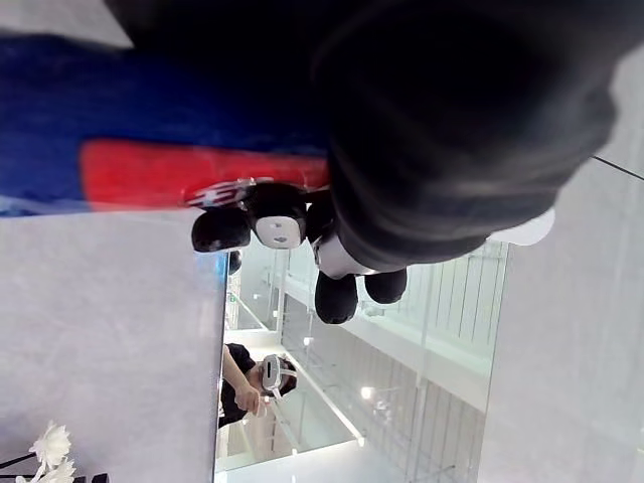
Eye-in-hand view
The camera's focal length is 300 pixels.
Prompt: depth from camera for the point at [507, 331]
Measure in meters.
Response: ~0.771 m

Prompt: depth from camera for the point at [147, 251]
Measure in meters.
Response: ~0.332 m

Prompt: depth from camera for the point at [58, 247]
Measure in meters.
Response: ~0.297 m

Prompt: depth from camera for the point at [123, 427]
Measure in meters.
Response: ~0.338 m

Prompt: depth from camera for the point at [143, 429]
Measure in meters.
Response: ~0.347 m

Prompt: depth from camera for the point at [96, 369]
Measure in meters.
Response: ~0.321 m

